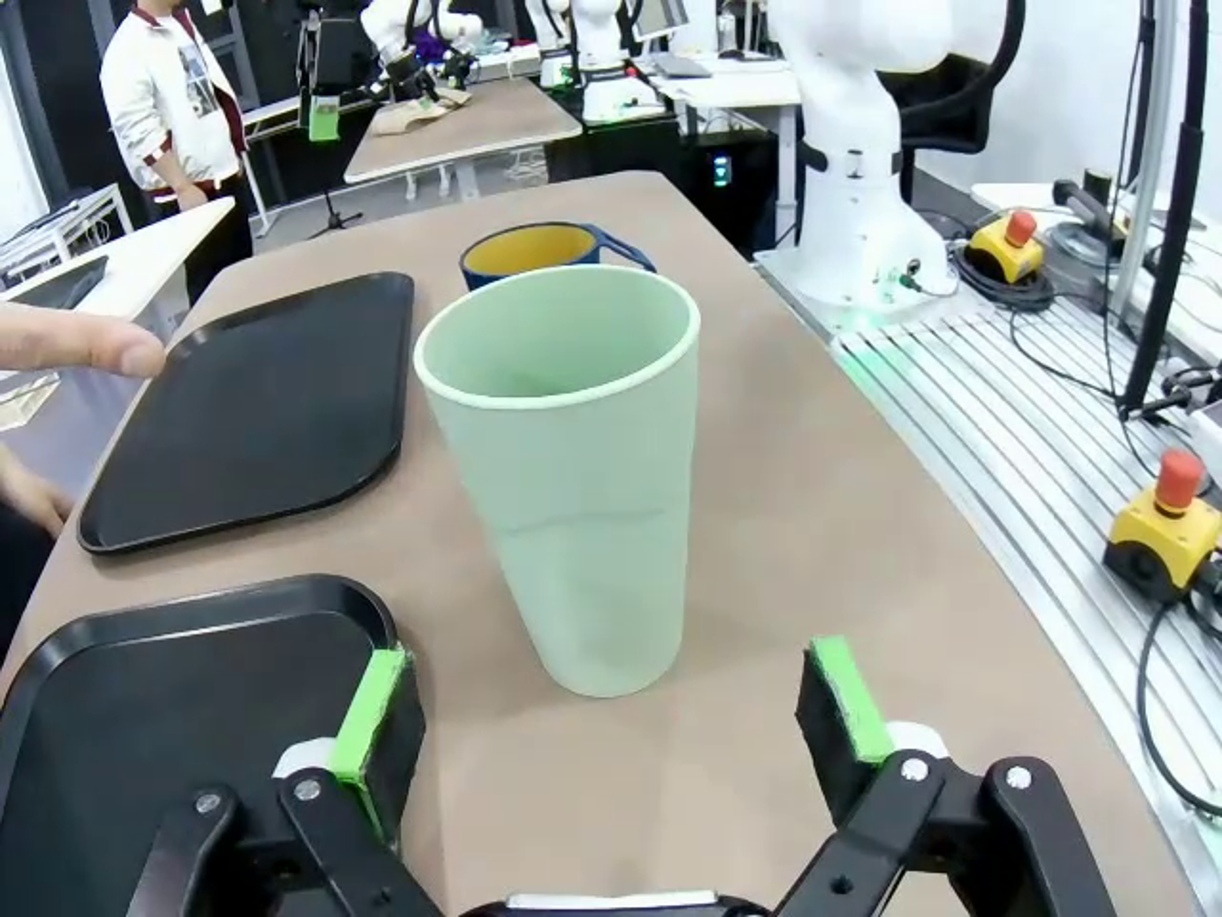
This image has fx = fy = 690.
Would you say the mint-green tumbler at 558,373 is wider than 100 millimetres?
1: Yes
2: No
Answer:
2
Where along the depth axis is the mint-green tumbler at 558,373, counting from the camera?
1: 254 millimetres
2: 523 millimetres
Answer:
1
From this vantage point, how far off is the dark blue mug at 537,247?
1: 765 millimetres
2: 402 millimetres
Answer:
2
